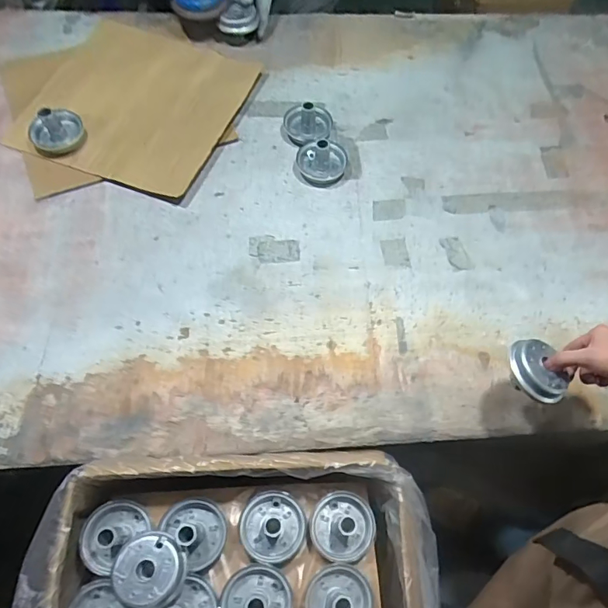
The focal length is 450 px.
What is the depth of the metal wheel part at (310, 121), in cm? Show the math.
Endpoints: (282, 124), (333, 124)
Real size ≈ 9.9 cm
Apparent size = 333 − 282 = 51 px
Distance = focal length × real size ÷ apparent size = 450 × 9.9 ÷ 51 = 87.4 cm
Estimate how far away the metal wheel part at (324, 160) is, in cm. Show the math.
Endpoints: (295, 162), (347, 162)
Real size ≈ 9.6 cm
Apparent size = 347 − 295 = 52 px
Distance = focal length × real size ÷ apparent size = 450 × 9.6 ÷ 52 = 83.1 cm
